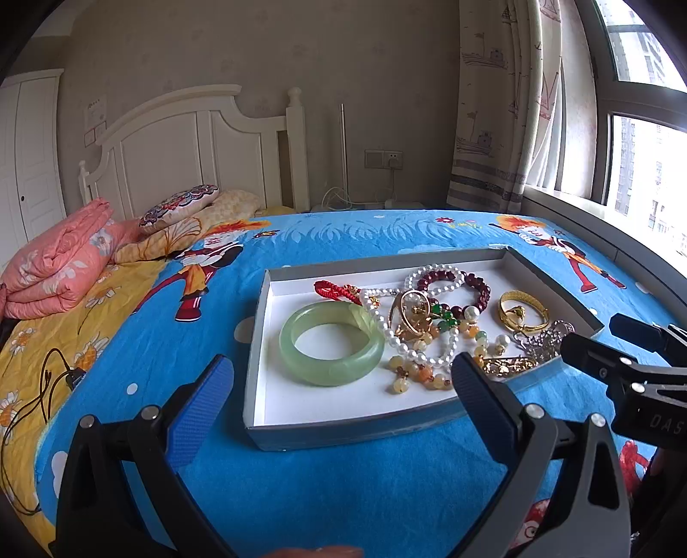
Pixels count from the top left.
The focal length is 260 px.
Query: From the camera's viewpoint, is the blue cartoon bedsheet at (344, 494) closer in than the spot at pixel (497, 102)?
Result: Yes.
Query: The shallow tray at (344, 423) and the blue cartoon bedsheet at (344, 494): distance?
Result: About 1.7 in.
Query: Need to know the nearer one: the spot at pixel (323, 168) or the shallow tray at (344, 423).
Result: The shallow tray at (344, 423).
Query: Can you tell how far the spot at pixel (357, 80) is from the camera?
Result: About 35.9 in.
